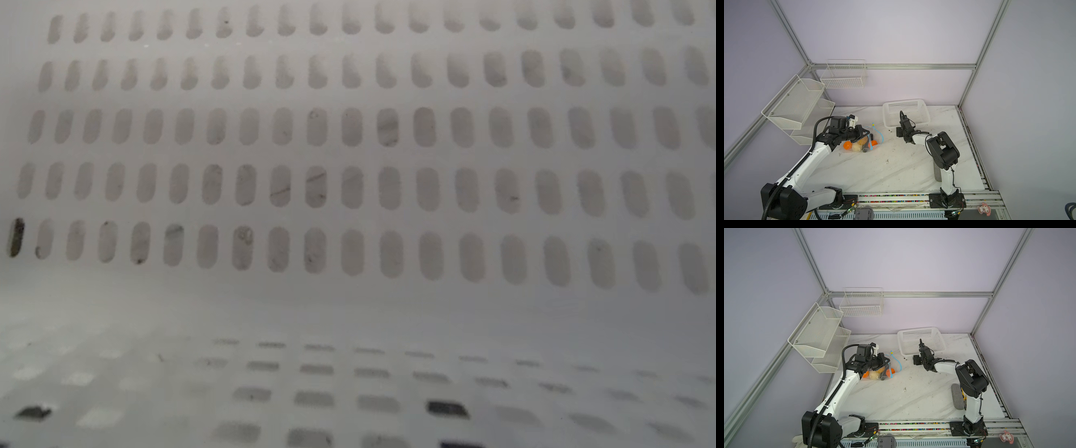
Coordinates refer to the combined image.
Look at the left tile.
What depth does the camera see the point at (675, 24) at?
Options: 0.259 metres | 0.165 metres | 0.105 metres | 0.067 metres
0.165 metres
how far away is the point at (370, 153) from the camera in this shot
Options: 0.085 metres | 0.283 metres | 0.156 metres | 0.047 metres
0.156 metres
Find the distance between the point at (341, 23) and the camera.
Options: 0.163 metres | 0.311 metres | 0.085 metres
0.163 metres
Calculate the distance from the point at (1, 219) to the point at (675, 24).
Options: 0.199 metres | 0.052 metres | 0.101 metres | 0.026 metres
0.199 metres
